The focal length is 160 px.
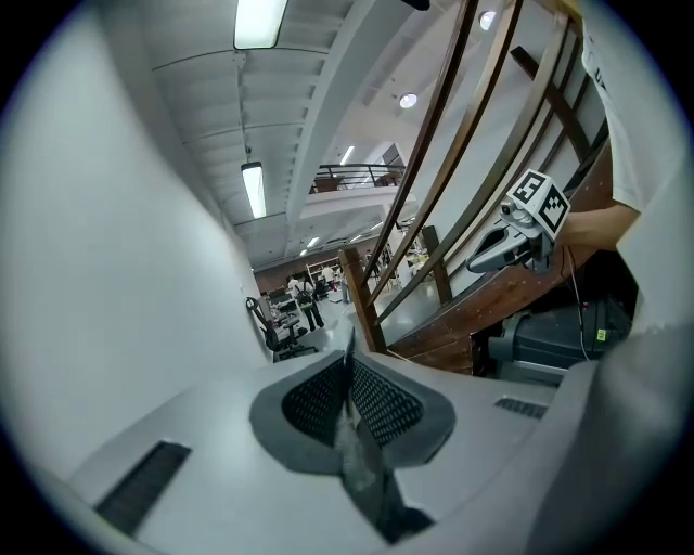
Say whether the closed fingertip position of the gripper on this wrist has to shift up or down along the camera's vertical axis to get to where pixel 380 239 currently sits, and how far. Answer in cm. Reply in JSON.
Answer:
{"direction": "up", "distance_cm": 29.5}

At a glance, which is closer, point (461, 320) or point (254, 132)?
point (461, 320)

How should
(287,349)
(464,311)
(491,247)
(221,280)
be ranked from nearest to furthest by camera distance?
1. (491,247)
2. (464,311)
3. (221,280)
4. (287,349)

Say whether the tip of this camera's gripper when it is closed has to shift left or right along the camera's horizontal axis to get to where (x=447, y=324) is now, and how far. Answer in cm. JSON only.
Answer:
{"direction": "right", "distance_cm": 62.3}

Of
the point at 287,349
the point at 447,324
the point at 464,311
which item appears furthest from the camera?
the point at 287,349

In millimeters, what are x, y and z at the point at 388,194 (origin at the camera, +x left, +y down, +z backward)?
(-1149, -2126, -4008)

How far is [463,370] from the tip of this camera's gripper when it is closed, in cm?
119.6

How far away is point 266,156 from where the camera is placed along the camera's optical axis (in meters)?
1.432

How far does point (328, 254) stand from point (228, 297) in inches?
201.55

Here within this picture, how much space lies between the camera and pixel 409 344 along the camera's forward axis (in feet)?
4.284

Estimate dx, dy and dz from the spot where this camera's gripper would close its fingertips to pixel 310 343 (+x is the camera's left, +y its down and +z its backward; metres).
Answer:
(0.608, 1.135, -2.566)

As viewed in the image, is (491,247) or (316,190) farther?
(316,190)

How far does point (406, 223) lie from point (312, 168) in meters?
3.469

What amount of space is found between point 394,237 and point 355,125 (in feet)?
11.752

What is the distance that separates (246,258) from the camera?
3.365 metres

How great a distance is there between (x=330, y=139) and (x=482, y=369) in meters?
2.262

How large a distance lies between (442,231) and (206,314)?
2.627 meters

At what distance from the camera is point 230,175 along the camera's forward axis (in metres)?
1.429

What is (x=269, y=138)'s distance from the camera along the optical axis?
1.210 m

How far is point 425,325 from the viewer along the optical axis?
1072mm

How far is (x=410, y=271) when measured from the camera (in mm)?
4173

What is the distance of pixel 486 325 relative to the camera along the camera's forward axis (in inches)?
25.88

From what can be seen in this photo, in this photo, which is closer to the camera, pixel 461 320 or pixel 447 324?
pixel 461 320

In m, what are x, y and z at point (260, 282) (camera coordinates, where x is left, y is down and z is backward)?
(3.135, 0.290, -5.672)

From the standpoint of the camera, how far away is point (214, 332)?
86.4 cm

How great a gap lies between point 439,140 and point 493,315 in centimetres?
206.2

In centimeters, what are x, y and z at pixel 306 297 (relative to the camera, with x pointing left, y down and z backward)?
(86.3, 50.9, -354.1)
